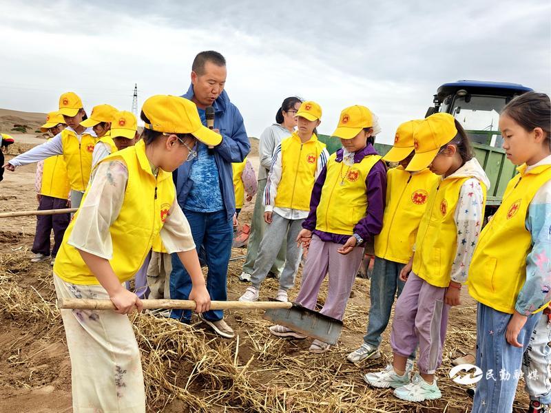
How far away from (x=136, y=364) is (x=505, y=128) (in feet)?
6.75

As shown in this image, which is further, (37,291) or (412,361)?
(37,291)

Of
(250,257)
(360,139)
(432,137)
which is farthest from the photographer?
(250,257)

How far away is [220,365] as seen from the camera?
3232 mm

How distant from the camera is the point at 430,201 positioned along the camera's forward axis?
302 cm

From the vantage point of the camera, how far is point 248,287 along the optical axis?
494cm

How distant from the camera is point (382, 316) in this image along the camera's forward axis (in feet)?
11.6

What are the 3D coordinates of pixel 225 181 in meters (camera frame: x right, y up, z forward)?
(-0.40, 0.20, 3.69)

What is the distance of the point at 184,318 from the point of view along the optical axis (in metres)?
3.84

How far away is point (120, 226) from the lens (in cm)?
204

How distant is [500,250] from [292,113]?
3.53m

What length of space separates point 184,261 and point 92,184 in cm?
74

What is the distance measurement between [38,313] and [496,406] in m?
3.65

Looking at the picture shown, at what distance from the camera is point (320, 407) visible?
9.74ft

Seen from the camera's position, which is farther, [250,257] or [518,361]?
[250,257]

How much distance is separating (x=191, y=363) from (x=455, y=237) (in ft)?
6.54

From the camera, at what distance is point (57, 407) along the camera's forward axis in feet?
8.96

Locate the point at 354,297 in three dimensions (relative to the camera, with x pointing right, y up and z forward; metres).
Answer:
(0.93, -1.08, 5.47)

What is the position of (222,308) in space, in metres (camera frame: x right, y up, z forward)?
(-0.30, -0.56, 2.56)

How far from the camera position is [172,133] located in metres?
2.12

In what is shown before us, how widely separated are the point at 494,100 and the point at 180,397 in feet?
27.9

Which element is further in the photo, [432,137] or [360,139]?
[360,139]

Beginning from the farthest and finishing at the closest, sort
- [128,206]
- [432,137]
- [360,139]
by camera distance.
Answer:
[360,139] > [432,137] > [128,206]
